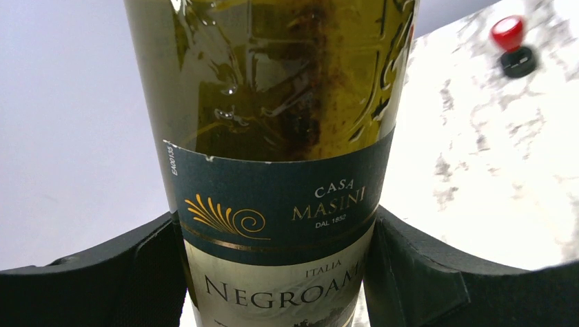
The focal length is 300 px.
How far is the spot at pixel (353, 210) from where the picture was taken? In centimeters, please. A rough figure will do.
8
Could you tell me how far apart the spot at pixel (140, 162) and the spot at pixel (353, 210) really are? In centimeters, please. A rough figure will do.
66
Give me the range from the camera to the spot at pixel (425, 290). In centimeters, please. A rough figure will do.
7
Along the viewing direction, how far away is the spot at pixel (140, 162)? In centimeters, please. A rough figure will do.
64
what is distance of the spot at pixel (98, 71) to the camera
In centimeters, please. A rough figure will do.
61
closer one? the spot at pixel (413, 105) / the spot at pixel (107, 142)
spot at pixel (413, 105)
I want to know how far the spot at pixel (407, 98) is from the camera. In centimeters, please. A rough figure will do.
52
